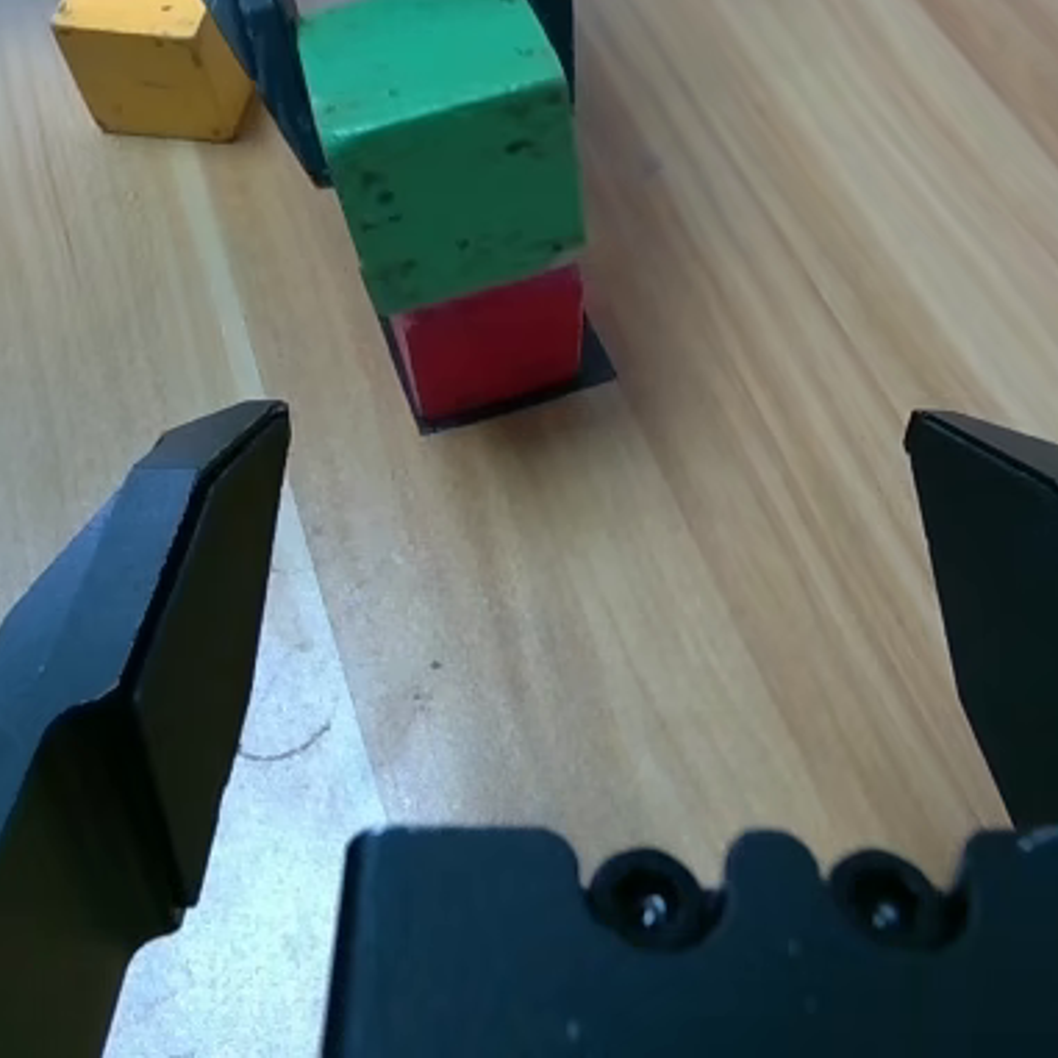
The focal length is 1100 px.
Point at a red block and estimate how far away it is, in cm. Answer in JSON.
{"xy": [498, 340], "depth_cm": 23.9}
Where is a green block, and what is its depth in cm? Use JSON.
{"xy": [442, 129], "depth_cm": 17.4}
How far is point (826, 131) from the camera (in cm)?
30.4
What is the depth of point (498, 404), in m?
0.260
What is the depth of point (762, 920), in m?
0.057
